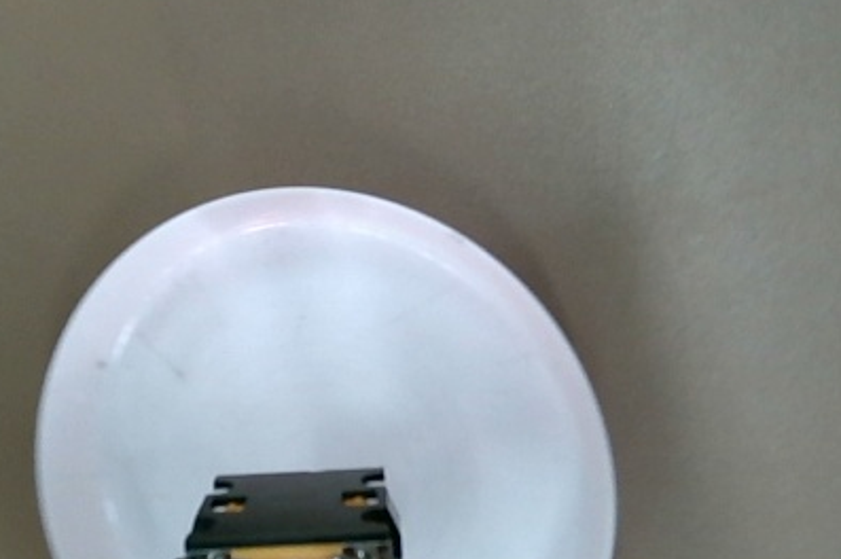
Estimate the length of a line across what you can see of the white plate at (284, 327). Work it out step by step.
Physical size ≈ 18.2 cm
Edge pixels: (43, 393), (609, 458)
Apparent size = √((609 − 43)² + (458 − 393)²) = 570 px
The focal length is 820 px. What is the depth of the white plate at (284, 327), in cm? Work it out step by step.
Distance = focal length × physical size ÷ apparent size = 820 × 18.2 ÷ 570 = 26.2 cm
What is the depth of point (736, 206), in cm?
22.8
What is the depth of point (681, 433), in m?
0.239
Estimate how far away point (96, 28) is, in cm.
27.1
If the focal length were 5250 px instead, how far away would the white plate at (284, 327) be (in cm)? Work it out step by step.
Distance = focal length × physical size ÷ apparent size = 5250 × 18.2 ÷ 570 = 167.6 cm
